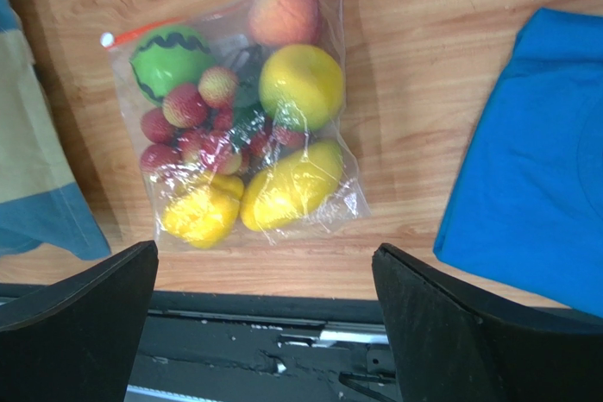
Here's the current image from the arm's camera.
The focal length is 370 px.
[INFO] the yellow fruit near (290, 189) max extent: 0.110 metres
[INFO] the yellow fruit near (290, 189) span across: 0.053 metres
[INFO] real distance the yellow fruit near (290, 189) to the bag near (231, 73): 0.116 metres
